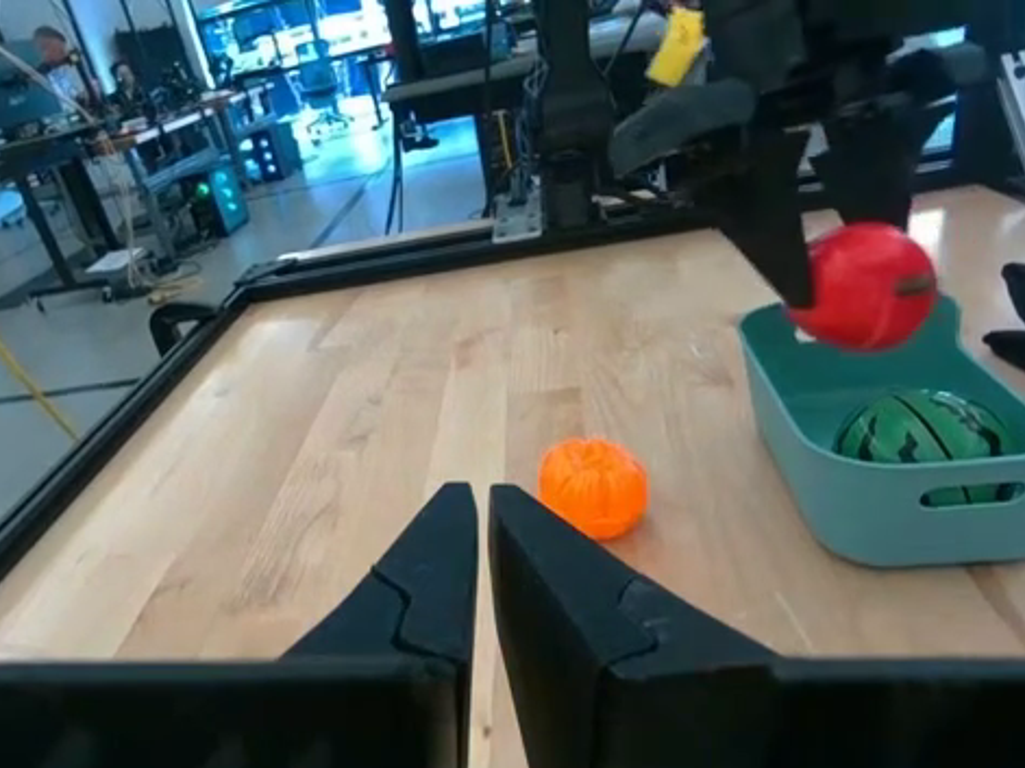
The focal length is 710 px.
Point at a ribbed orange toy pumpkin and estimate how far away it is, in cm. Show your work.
Location: (593, 481)
Opposite edges: (550, 451), (641, 518)
Size in pixels = sqrt((641 - 550)^2 + (518 - 451)^2) = 113 px
Physical size ≈ 5.3 cm
Distance from the camera = focal length * physical size / size in pixels = 710 * 5.3 / 113 = 33.3 cm
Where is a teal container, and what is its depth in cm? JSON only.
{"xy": [814, 381], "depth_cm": 39.3}
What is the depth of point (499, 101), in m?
1.113
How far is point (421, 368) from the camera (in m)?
0.556
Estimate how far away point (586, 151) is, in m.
0.665
